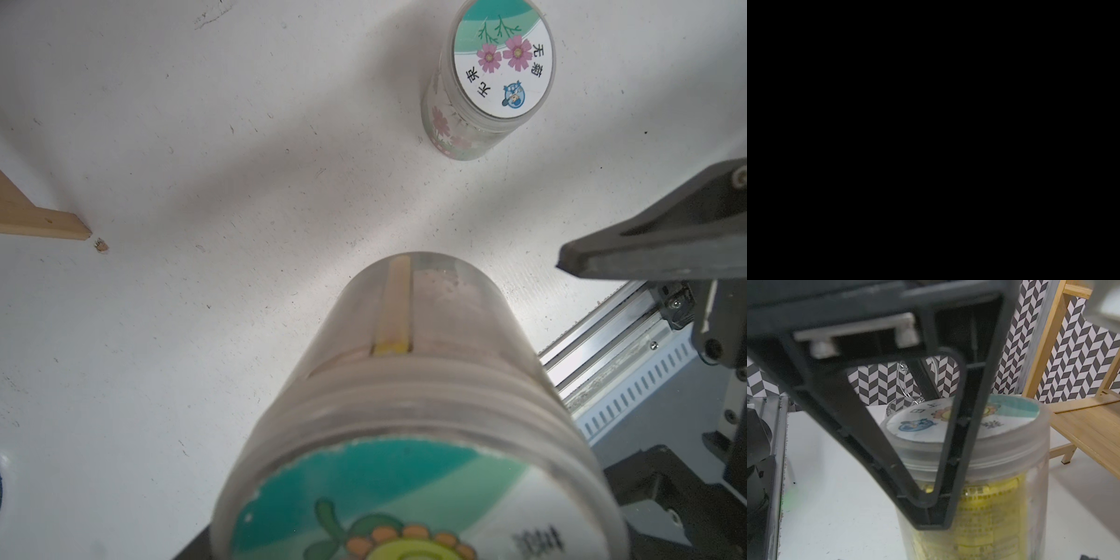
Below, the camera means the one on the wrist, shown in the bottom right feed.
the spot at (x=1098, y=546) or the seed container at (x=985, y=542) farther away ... the spot at (x=1098, y=546)
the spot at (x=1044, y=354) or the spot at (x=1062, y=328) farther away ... the spot at (x=1062, y=328)
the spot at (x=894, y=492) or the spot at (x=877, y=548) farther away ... the spot at (x=877, y=548)
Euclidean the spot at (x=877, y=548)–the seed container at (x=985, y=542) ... 10.5 inches
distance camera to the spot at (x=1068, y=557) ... 13.0 inches
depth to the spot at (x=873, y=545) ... 12.5 inches
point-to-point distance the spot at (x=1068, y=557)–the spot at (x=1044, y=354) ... 10.8 inches
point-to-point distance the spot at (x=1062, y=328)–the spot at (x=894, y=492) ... 29.3 inches
